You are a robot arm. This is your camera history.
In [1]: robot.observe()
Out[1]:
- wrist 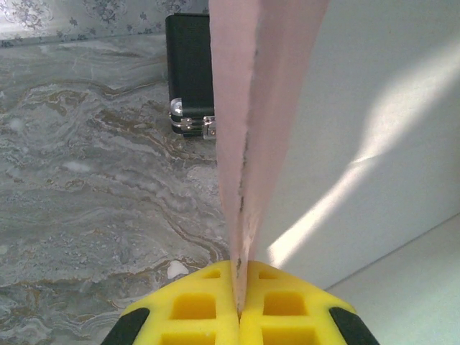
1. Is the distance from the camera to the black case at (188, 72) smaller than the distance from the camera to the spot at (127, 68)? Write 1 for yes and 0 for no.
1
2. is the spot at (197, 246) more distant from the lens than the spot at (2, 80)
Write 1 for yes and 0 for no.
0
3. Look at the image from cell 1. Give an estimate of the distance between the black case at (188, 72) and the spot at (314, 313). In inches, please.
13.8 inches
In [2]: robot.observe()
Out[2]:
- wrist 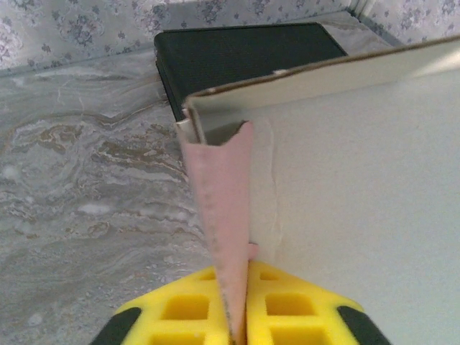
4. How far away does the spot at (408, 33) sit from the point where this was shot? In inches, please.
26.4 inches
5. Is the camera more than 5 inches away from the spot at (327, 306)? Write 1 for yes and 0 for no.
0
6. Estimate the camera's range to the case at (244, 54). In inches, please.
16.2 inches
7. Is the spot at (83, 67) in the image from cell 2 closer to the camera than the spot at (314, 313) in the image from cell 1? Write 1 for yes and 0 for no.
0
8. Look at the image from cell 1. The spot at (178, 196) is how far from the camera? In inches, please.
13.5 inches
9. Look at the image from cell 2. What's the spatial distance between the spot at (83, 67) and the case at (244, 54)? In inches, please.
10.0 inches
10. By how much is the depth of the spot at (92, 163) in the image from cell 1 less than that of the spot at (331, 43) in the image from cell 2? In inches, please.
4.5 inches
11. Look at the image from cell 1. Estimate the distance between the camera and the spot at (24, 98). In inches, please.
15.5 inches
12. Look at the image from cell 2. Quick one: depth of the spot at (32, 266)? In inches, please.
10.8 inches
